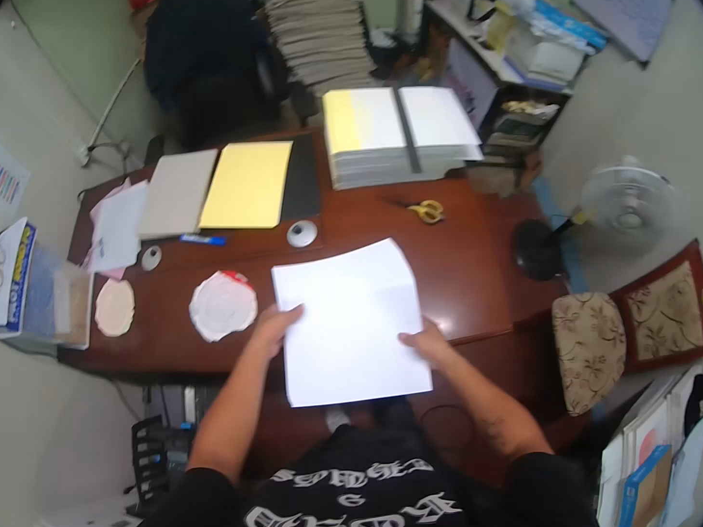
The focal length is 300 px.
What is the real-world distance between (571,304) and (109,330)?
1.550 m

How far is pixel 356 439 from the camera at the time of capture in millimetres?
503

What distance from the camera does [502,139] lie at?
4.728ft

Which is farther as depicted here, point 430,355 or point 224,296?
point 224,296

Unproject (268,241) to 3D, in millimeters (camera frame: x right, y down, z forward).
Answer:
(-203, -55, 709)

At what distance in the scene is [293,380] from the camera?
51.5 cm

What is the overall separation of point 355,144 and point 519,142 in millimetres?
1350

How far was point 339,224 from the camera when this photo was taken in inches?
27.87

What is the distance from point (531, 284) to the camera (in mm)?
1409

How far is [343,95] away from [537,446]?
31.84 inches

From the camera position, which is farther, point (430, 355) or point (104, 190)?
point (104, 190)

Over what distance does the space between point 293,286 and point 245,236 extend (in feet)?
0.676

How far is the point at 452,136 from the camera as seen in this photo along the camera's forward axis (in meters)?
0.594

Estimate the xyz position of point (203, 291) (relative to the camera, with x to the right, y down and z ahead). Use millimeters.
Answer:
(-353, 68, 647)

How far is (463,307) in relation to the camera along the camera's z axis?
65.7 cm

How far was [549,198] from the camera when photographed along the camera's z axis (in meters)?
1.395

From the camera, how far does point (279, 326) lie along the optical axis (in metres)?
0.527

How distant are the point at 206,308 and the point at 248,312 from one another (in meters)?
0.110

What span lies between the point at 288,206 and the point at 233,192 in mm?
165

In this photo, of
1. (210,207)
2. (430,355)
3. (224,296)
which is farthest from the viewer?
(210,207)

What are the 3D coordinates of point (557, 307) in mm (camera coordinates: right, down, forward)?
(787, 164, 917)

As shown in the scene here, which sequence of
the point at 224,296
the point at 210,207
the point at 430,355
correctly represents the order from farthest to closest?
1. the point at 210,207
2. the point at 224,296
3. the point at 430,355
